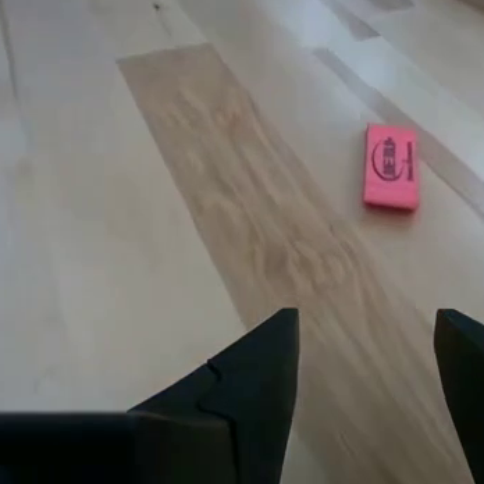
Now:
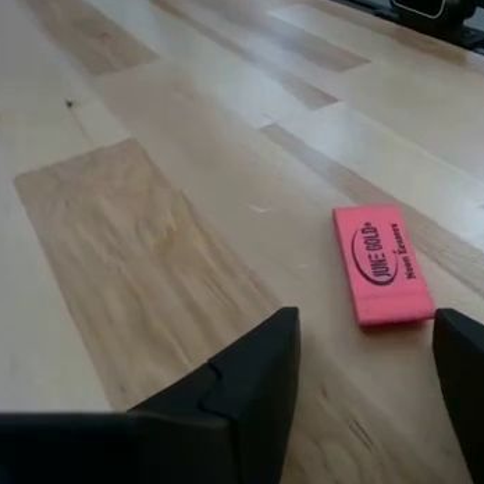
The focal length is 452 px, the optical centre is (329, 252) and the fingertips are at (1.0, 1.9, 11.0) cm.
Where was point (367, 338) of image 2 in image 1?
[371, 216]
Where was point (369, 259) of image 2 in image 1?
[383, 162]
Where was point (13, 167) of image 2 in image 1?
[115, 52]
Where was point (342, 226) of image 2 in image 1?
[370, 137]
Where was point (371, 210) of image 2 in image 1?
[395, 129]
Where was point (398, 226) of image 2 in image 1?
[412, 143]
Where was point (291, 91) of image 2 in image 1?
[341, 19]
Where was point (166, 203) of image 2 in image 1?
[234, 98]
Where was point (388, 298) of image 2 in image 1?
[389, 190]
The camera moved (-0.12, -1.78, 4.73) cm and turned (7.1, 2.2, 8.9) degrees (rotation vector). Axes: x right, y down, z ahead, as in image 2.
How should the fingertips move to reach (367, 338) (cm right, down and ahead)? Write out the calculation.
Match in image 1: (371, 216)
Lens distortion: small
Without the rotation = (371, 216) rotated by (-7.1, -2.2, -8.9) degrees = (352, 267)
Disparity in y = 267 - 338 = -71 px
Pixels from centre = 267 - 252 = 15 px
Depth = (focal length * move down - pixels from centre * move ahead) / disparity = (452 * (-1.78) - 15 * 4.73) / (-71) = (-804.56 - 70.95) / (-71) = -875.51 / (-71) = 12.3 cm
Right of the camera = (x - centre x) * depth / focal length = (367 - 329) * 12.3 / 452 = 1.0 cm
Down from the camera = (y - centre y) * depth / focal length = (338 - 252) * 12.3 / 452 = 2.3 cm
Offset = (right, down, depth) - fingertips = (1.0, 2.3, 12.3) - (1.0, 1.9, 11.0) = (0.0, 0.4, 1.3) cm
Between the fingers? maybe
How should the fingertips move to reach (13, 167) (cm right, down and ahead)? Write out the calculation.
Match in image 1: (115, 52)
Lens distortion: small
Without the rotation = (115, 52) rotated by (-7.1, -2.2, -8.9) degrees = (79, 148)
Disparity in x = 79 - 13 = 66 px
Pixels from centre = 79 - 329 = -250 px
Depth = (focal length * move right - pixels from centre * move ahead) / disparity = (452 * (-0.12) - (-250) * 4.73) / 66 = (-54.24 - (-1182.5)) / 66 = 1128.26 / 66 = 17.1 cm
Right of the camera: about -12.1 cm
Down from the camera: about -3.3 cm
Offset = (right, down, depth) - fingertips = (-12.1, -3.3, 17.1) - (1.0, 1.9, 11.0) = (-13.1, -5.2, 6.1) cm
Between the fingers? no
